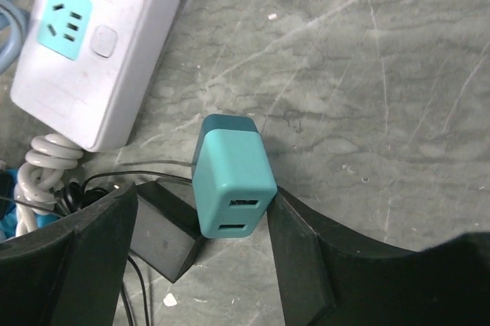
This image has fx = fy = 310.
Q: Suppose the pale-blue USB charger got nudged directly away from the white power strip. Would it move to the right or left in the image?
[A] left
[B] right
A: B
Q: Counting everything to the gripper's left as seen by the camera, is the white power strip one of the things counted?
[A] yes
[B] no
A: A
